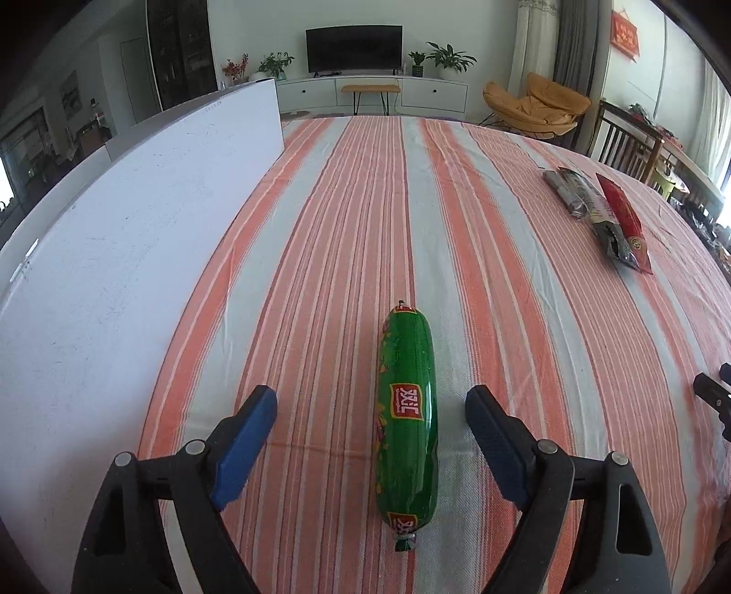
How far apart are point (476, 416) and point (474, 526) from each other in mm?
49

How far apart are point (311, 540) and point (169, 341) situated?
133mm

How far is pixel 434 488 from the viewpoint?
0.270ft

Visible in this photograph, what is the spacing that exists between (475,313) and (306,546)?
0.14 m

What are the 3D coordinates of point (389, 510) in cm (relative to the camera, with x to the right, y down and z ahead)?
(0.7, 6.5, 7.7)

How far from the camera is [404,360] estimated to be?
10.9cm

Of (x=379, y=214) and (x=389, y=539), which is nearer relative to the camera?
(x=389, y=539)

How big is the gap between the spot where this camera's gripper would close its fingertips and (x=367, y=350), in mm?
18

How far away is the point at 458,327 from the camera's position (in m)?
0.14

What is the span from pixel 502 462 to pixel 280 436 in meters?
0.09

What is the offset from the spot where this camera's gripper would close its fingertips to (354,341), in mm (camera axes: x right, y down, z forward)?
(-7, -21, 10)

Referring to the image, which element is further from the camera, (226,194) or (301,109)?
(301,109)

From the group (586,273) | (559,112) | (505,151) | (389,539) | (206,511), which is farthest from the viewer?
(559,112)

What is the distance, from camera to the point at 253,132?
0.21m

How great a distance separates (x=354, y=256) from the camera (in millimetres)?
177

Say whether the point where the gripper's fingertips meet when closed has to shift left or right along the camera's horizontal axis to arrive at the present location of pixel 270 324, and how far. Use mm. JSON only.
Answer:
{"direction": "left", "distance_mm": 53}

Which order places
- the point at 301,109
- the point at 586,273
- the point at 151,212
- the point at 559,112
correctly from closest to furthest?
1. the point at 151,212
2. the point at 586,273
3. the point at 559,112
4. the point at 301,109

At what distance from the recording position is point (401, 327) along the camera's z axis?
11.8cm

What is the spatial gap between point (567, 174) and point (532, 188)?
0.280ft

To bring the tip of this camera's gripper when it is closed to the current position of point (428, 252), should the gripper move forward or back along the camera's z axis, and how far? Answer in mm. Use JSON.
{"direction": "forward", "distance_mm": 49}

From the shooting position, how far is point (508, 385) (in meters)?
0.12

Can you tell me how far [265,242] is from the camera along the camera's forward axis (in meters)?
0.19

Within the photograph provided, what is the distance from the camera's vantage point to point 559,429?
107mm

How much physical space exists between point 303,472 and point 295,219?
17.5cm

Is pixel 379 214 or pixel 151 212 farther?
pixel 379 214

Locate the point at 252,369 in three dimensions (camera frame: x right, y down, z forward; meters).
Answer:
(-0.058, 0.028, 0.130)

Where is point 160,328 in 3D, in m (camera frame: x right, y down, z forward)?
(-0.120, 0.008, 0.128)
